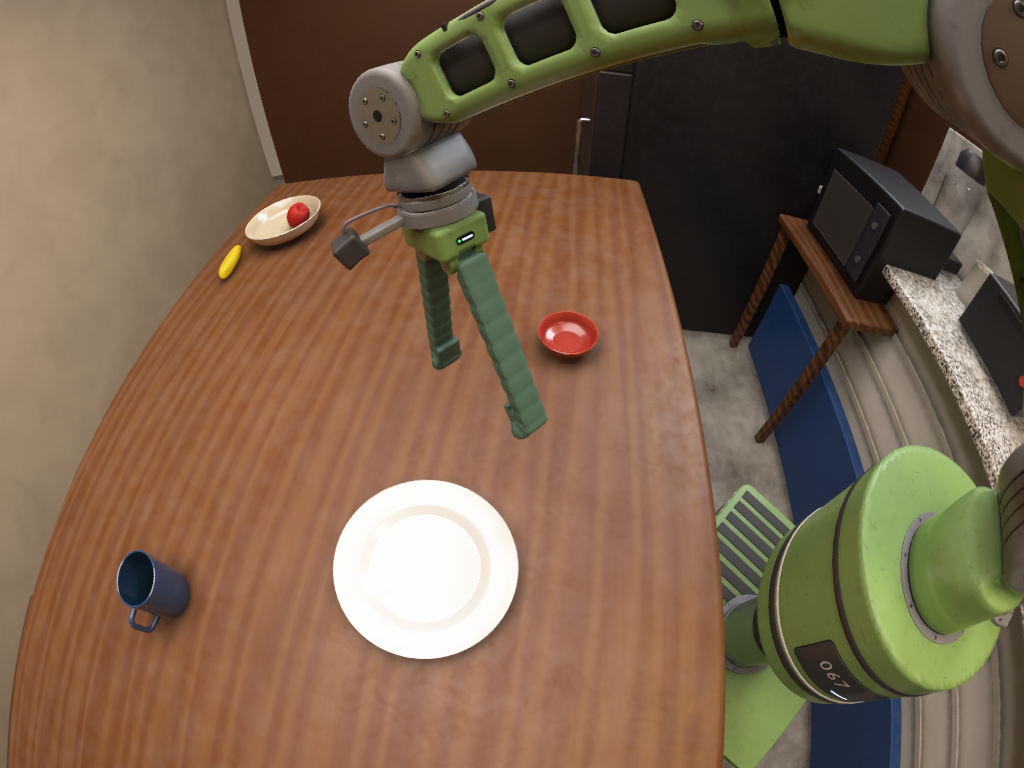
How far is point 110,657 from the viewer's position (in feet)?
1.380

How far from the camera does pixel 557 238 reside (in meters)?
1.105

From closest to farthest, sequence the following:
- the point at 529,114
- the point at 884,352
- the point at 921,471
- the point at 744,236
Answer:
the point at 921,471
the point at 884,352
the point at 744,236
the point at 529,114

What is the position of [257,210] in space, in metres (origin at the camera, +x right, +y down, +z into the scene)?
(-0.943, -0.643, 1.309)

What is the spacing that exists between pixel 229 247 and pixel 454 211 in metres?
1.265

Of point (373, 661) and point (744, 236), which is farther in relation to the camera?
point (744, 236)

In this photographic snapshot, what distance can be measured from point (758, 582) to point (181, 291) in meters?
3.450

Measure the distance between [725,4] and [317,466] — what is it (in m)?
0.787

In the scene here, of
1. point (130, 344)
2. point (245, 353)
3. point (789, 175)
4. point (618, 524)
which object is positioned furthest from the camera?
point (130, 344)

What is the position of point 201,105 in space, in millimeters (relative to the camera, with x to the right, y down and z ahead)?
(-2228, -1999, 2046)

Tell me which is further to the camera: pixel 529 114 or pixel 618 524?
pixel 529 114

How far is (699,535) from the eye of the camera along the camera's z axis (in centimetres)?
61.4

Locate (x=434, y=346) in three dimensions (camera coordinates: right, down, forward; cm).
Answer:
(-9.6, -4.6, 52.5)

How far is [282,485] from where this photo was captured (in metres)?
0.669

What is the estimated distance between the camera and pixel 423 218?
12.59 inches

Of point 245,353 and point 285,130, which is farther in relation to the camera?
point 285,130

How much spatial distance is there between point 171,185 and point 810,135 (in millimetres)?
3545

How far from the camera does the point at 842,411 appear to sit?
123.5cm

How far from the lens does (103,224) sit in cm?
153.6

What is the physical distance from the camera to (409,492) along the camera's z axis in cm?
65.2

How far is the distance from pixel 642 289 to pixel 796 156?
1083 millimetres

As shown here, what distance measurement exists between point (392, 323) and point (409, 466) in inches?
13.94

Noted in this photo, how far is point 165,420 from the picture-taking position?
2.450 ft
